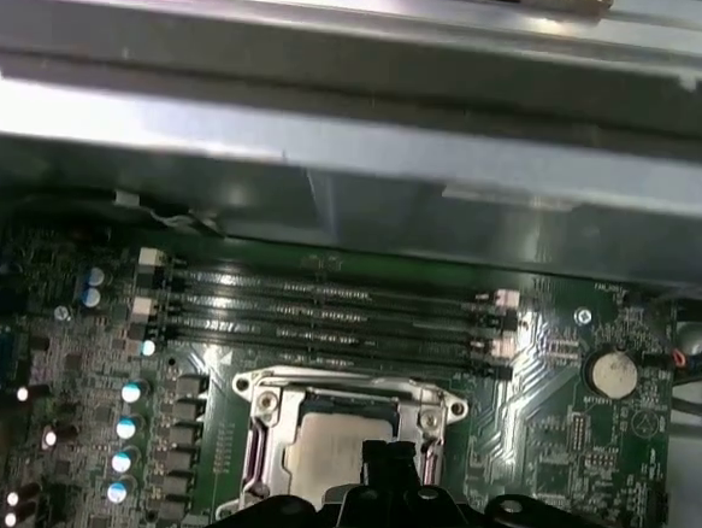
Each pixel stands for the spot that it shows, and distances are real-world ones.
**Question:** Compute the norm of the vector from the spot at pixel (626, 458) to the spot at pixel (253, 270).
**Answer:** About 18.4 centimeters

**Question:** Compute the norm of the vector from the spot at pixel (239, 524) to the spot at pixel (234, 346).
**Answer:** About 11.5 centimeters

**Question:** Compute the norm of the vector from the spot at pixel (422, 247) to the spot at pixel (466, 477).
**Answer:** About 10.2 centimeters

**Question:** Give the depth of the spot at pixel (253, 270) relative to the camera.
**Answer:** About 21.0 centimeters

**Question:** Camera distance of the spot at pixel (593, 388)?
**Answer:** About 20.5 centimeters

**Question:** Give the depth of the spot at pixel (626, 458) relative to the camera.
**Answer:** About 20.5 centimeters

**Question:** whats closer to the camera the spot at pixel (234, 346) or the spot at pixel (239, 524)
**Answer:** The spot at pixel (239, 524)

**Question:** camera to the spot at pixel (422, 247) distance pls
**Answer:** About 19.0 centimeters

